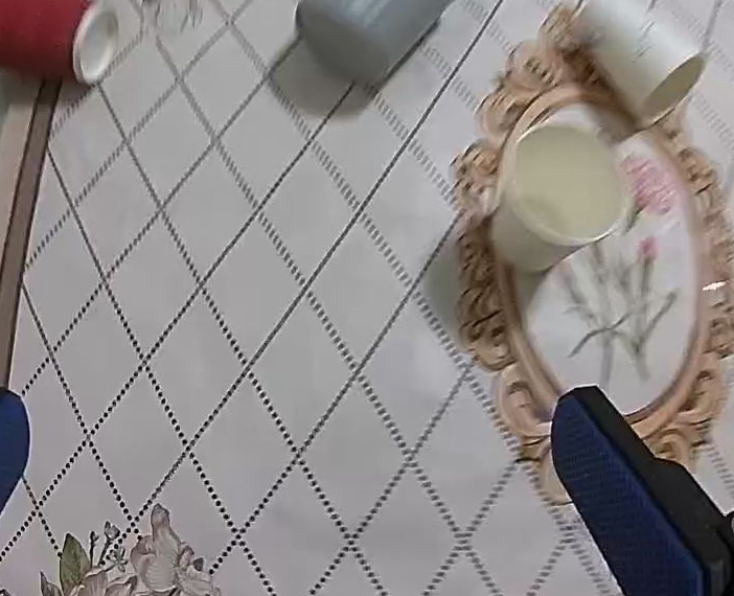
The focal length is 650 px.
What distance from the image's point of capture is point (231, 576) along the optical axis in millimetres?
364

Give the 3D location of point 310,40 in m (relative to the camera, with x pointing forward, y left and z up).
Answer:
(0.431, 0.038, 0.183)

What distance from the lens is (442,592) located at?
1.199 feet

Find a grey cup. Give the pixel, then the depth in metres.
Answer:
(379,2), 0.386 metres

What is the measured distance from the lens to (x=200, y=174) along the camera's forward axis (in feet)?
1.410

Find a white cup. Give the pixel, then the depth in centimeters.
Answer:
[643, 54], 39.6 centimeters

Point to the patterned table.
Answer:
(241, 311)

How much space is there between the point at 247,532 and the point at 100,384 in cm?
13.4

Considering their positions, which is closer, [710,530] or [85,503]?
[710,530]

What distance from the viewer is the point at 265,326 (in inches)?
15.93

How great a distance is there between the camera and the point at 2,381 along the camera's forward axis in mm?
388

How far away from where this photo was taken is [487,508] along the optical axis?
0.380 m

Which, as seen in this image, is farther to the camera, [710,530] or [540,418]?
[540,418]

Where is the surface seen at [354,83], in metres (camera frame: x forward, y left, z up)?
(0.450, 0.007, 0.156)

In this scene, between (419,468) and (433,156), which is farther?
(433,156)

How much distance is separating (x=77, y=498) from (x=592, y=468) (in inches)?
14.22

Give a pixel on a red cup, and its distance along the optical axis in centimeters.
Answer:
[37, 25], 38.7 centimeters

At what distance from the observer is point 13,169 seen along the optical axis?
1.398ft

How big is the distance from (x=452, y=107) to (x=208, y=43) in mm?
194

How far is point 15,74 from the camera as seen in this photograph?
0.448m

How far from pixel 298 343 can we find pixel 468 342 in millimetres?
108
